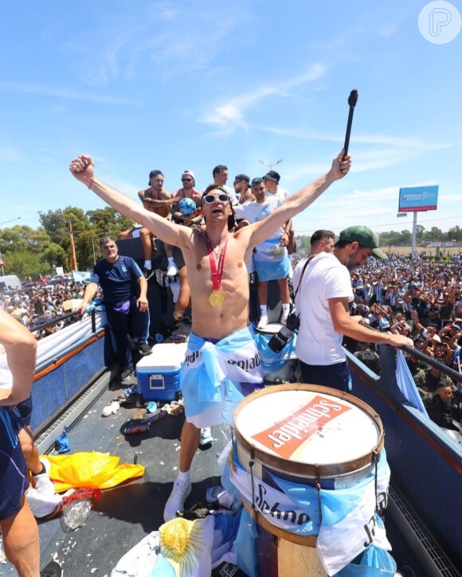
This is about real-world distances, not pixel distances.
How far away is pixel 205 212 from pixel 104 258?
2.49m

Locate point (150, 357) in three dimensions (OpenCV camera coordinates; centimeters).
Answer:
(-96, 82, 396)

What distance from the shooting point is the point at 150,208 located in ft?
19.2

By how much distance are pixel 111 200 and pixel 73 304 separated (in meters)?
2.90

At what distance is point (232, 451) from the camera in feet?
5.14

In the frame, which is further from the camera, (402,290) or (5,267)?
(5,267)

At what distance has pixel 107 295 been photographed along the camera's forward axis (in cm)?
453

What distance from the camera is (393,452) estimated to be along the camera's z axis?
2.43 m

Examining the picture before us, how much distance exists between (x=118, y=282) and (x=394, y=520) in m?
3.80

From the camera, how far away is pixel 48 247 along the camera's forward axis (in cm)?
5284

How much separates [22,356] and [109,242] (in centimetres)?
306

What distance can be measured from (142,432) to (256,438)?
224cm

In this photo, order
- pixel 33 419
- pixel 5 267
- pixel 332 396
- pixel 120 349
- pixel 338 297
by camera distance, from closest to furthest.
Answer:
pixel 332 396, pixel 338 297, pixel 33 419, pixel 120 349, pixel 5 267

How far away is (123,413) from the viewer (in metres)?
3.68

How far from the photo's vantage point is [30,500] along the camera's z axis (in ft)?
7.61

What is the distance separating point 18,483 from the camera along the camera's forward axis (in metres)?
1.68

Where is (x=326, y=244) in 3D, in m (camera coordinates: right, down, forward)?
(0.82, -0.38, 2.90)

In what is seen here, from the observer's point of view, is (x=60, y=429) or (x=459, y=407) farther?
(x=459, y=407)

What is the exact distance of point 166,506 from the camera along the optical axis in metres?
2.30

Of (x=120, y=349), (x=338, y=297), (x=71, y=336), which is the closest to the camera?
(x=338, y=297)

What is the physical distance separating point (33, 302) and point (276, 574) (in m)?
18.5

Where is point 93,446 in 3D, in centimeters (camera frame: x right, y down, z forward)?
(-129, 149, 315)
